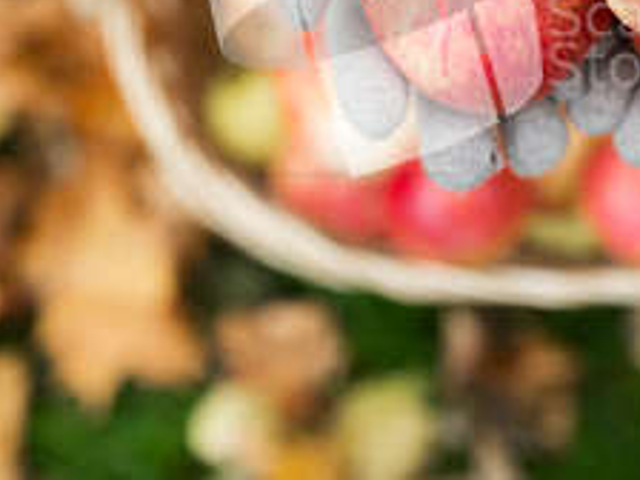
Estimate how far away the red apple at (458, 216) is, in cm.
70.0
